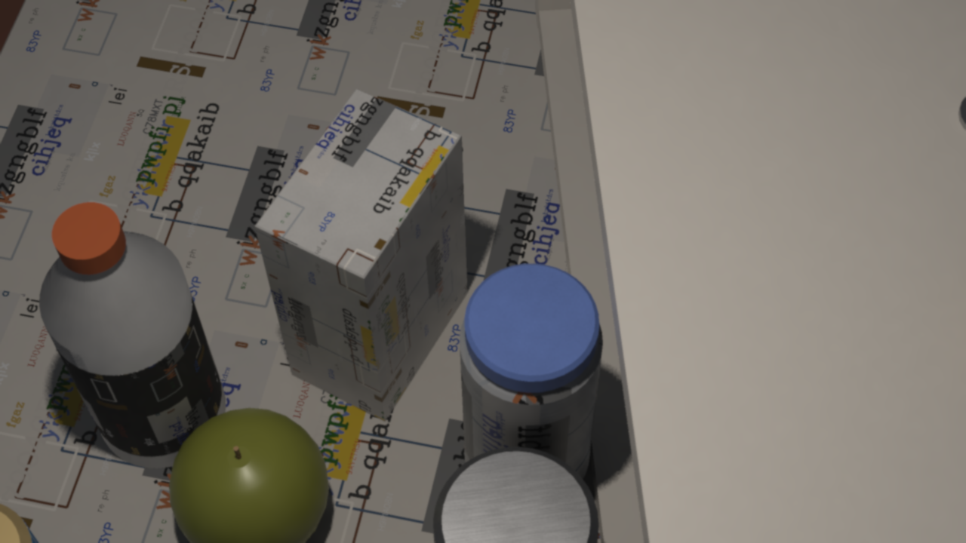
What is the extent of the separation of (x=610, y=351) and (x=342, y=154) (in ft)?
0.638

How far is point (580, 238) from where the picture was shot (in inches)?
34.66

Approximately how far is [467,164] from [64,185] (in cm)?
23.7

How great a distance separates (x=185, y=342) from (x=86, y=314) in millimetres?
57

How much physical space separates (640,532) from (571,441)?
0.242 ft

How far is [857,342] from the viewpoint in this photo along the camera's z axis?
0.650 m

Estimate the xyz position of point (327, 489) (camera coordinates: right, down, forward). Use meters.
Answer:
(-0.078, 0.109, 0.785)

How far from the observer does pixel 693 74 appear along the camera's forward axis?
0.722 m

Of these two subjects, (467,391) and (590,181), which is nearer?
(467,391)

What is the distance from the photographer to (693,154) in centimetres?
69.9

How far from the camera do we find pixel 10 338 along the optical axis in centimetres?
87.0

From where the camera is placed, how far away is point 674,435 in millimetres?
629

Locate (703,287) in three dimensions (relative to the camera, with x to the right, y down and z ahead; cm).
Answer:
(9.3, 0.7, 66.4)

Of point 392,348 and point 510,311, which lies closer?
point 510,311

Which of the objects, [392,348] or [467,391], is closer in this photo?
[467,391]

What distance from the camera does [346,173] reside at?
2.427 ft

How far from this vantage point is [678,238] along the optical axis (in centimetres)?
67.6
